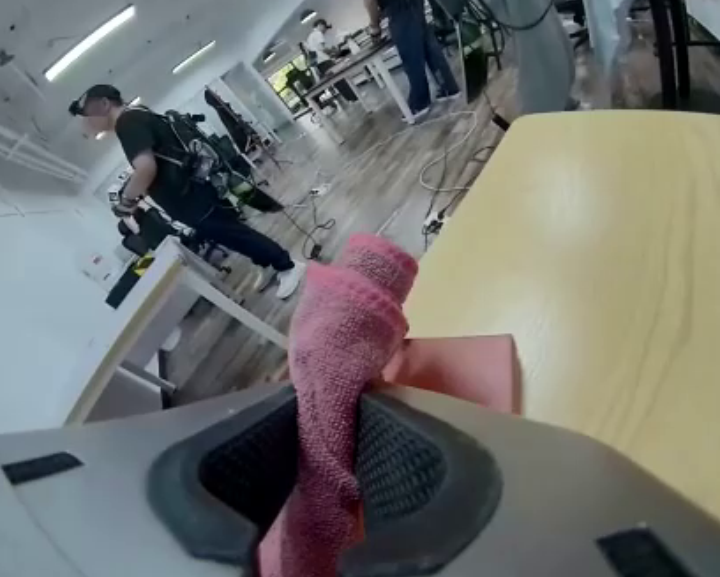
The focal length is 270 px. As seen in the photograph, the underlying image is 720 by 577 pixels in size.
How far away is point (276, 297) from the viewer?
5.793ft

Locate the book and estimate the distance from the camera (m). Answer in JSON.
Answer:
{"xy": [465, 366], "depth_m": 0.157}

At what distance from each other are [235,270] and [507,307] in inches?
100.91

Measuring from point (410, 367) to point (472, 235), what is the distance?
149 millimetres

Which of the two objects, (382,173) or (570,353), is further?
(382,173)

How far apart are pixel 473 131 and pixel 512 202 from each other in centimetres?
177.3

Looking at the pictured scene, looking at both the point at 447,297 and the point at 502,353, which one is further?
the point at 447,297

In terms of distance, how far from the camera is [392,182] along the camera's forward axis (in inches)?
69.77

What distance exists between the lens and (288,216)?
225.5 centimetres

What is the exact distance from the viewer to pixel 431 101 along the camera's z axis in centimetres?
218.2

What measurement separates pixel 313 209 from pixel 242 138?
7.410ft

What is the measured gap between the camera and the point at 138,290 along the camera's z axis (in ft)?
3.380

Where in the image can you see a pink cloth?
(341, 403)

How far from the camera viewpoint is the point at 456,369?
159mm

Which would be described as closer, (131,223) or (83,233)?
(131,223)

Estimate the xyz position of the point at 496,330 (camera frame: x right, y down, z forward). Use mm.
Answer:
(100, 33, 189)

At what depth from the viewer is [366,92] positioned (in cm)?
382.2

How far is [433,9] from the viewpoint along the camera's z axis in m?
2.265

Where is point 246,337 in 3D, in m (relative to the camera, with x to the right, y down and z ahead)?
(-0.749, 0.346, 1.690)
